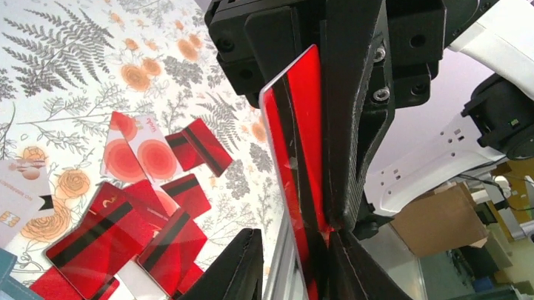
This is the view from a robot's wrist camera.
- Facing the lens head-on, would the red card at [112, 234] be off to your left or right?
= right
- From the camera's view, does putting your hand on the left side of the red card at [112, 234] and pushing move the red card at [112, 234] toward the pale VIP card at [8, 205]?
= no
